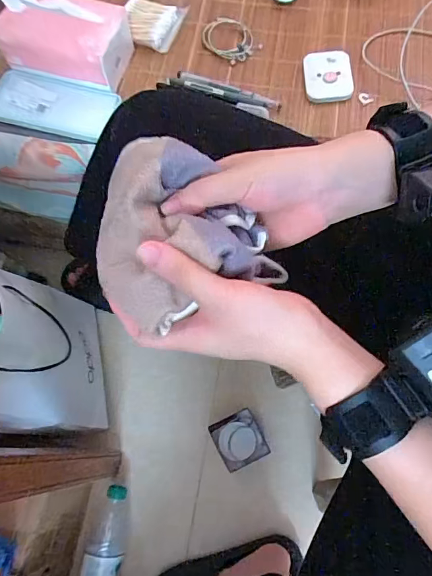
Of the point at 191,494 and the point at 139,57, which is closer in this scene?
the point at 139,57

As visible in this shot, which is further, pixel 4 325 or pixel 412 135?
pixel 4 325

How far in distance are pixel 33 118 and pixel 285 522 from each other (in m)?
0.747

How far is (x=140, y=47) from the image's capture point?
0.618m

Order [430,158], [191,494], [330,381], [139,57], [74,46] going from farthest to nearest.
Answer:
[191,494] → [139,57] → [74,46] → [430,158] → [330,381]

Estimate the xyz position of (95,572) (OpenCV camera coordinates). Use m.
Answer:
(-0.190, 0.450, 0.631)

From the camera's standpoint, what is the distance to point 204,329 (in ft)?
0.828

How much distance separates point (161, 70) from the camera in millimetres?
600

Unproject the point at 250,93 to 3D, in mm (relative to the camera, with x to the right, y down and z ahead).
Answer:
(49, -263, 579)

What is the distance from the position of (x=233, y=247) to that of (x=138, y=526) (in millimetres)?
647

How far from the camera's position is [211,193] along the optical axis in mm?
270

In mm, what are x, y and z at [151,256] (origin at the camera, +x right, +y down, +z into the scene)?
(-37, -18, 242)

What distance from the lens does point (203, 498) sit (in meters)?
0.730

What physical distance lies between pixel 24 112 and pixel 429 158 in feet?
1.671

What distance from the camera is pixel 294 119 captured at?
0.572 metres

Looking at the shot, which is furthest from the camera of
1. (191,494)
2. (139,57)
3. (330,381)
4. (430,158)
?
(191,494)

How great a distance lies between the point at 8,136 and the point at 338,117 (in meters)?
0.439

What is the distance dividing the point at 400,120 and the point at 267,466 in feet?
2.132

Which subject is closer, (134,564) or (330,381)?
(330,381)

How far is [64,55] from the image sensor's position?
548mm

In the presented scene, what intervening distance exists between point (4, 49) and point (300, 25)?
41.0 cm

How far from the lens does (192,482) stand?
29.20 inches

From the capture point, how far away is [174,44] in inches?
24.12
